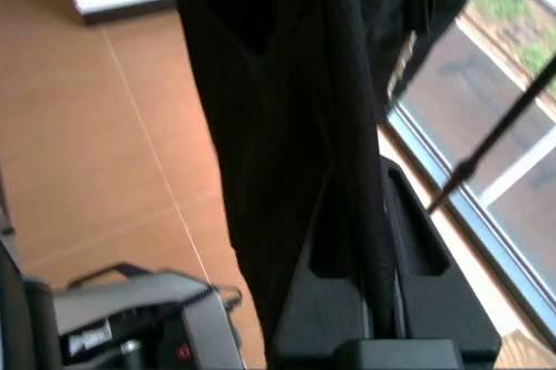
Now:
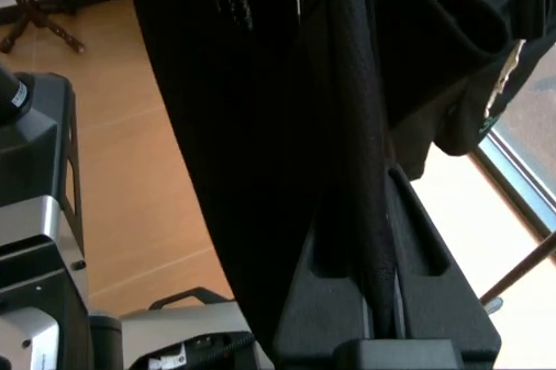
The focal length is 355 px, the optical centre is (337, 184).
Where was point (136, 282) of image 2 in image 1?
[45, 264]
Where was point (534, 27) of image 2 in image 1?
[420, 24]
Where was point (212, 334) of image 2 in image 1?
[138, 307]
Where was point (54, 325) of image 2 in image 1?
out of view
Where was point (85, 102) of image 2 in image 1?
out of view
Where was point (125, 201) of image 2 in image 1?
[24, 179]
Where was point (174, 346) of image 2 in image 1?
[97, 322]
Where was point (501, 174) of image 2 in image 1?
[409, 147]
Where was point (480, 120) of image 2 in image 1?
[385, 98]
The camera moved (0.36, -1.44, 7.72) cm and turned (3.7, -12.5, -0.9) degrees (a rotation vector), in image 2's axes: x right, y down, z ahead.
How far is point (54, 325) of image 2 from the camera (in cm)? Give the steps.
Match in image 1: out of view, so can't triangulate
Depth ≈ 33.7 cm
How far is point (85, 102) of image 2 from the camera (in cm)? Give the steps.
Match in image 1: out of view, so can't triangulate
Depth ≈ 162.0 cm
